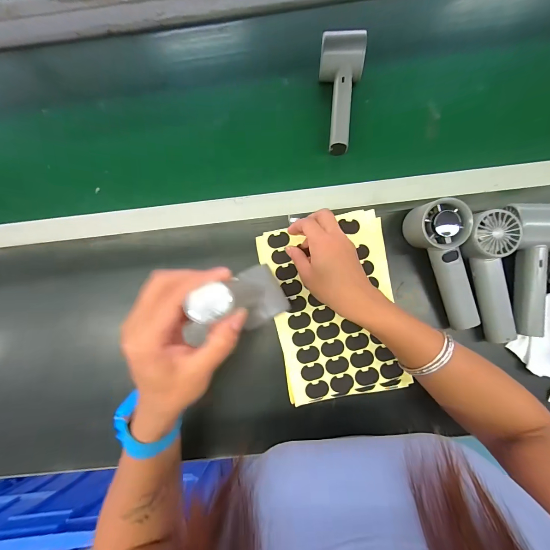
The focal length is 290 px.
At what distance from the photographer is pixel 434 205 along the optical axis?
329mm

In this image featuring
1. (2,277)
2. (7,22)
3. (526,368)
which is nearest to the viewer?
(526,368)

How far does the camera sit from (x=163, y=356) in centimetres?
19.6

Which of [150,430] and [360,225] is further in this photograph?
[360,225]

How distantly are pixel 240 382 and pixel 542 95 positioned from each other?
2.200 ft

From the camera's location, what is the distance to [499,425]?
279 millimetres

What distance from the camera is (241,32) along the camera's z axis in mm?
472

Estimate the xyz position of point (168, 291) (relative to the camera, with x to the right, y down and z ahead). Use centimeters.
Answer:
(-7.6, 1.2, 20.4)

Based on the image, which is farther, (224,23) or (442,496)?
(224,23)

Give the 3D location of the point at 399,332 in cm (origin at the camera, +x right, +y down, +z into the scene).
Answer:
(13.2, 6.1, 30.2)

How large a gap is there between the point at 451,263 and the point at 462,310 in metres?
0.061

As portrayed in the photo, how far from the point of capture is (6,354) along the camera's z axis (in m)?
0.390

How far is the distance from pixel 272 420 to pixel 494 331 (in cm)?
30.8

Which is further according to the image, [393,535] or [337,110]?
[337,110]

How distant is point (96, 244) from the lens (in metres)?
0.407

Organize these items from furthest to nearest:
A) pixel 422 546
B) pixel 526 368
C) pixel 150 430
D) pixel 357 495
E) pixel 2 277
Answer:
1. pixel 2 277
2. pixel 526 368
3. pixel 150 430
4. pixel 357 495
5. pixel 422 546

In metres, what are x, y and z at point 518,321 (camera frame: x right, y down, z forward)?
(0.294, 0.056, 0.345)

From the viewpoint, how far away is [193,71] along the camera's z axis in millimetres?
457

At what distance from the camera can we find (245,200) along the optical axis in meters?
0.399

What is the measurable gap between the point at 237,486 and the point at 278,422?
18.2cm

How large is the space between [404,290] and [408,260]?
41mm

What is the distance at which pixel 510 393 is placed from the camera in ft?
0.904

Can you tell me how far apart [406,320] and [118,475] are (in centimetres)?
32.1
